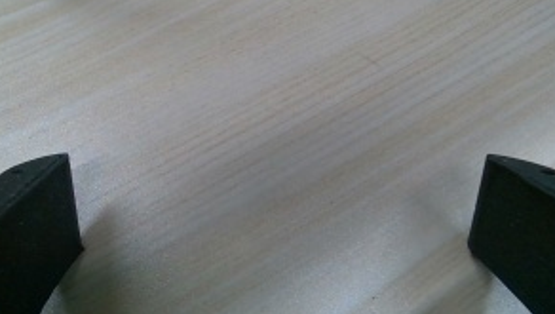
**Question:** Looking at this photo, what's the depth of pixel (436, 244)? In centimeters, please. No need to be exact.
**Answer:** 10 centimeters.

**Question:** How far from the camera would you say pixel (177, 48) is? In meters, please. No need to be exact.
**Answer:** 0.12 meters.

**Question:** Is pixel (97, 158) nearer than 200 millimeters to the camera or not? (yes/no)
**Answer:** Yes.

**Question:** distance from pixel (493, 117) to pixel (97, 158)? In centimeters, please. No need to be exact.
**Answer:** 11 centimeters.

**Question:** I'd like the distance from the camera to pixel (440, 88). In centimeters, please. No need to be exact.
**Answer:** 12 centimeters.

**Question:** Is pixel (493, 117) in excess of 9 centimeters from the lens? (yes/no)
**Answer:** Yes.

